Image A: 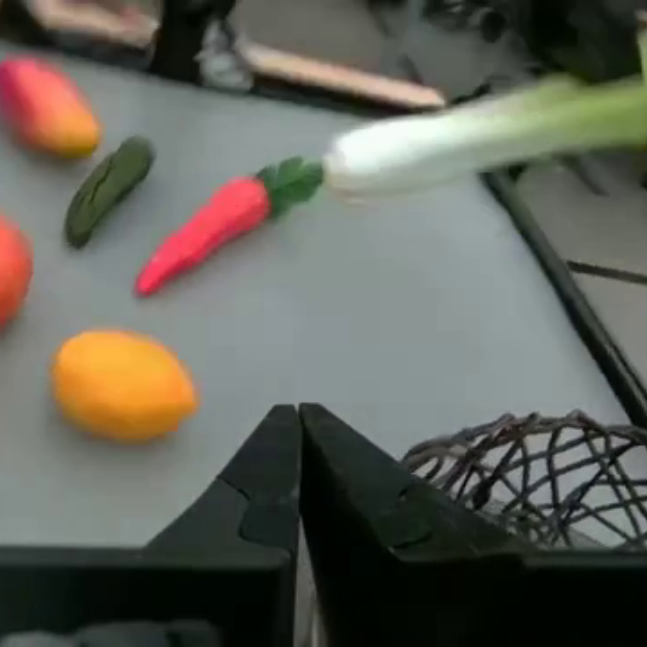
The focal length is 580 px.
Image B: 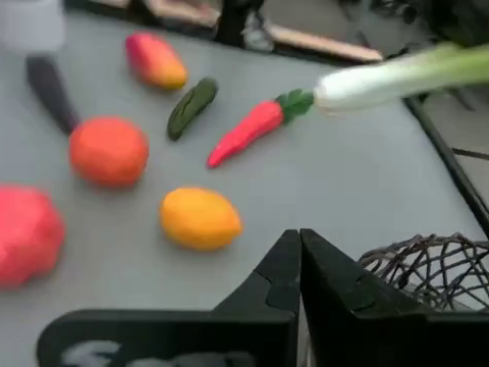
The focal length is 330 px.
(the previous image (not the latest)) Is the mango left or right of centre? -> left
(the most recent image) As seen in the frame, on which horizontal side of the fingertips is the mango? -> left
